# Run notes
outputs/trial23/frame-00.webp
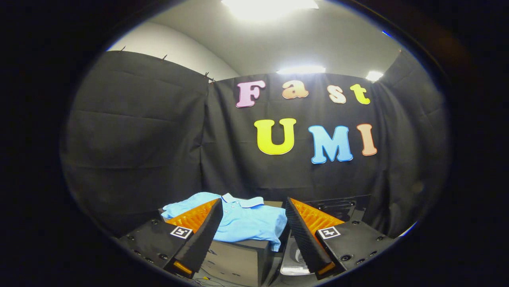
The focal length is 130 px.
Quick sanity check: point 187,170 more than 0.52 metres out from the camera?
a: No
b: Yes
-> b
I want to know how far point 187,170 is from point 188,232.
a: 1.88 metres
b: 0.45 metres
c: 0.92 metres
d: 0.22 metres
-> c
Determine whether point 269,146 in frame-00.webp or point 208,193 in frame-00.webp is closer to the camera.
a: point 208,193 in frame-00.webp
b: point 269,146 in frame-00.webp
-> a
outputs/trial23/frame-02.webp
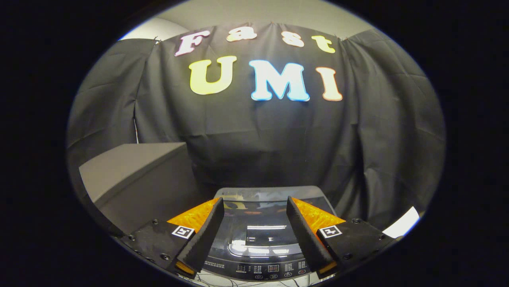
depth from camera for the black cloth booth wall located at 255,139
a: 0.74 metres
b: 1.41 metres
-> a
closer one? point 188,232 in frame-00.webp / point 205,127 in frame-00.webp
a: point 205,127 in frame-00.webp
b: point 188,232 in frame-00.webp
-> b
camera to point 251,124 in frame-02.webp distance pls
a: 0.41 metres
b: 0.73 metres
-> b
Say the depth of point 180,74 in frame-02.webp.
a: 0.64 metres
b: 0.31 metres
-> a
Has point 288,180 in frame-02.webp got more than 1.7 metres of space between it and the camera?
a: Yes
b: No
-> b
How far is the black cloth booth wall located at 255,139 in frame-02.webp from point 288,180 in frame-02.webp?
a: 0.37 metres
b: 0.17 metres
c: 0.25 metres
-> a
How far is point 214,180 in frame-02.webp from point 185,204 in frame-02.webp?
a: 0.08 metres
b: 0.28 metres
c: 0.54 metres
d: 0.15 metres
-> c
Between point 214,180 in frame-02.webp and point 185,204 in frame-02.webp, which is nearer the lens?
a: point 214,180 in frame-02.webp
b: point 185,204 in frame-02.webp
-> b
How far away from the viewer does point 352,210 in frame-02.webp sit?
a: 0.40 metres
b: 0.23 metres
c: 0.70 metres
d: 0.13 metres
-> c
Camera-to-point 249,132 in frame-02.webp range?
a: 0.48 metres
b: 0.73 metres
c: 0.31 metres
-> b
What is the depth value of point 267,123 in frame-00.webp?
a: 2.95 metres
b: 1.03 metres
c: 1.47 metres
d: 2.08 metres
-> b
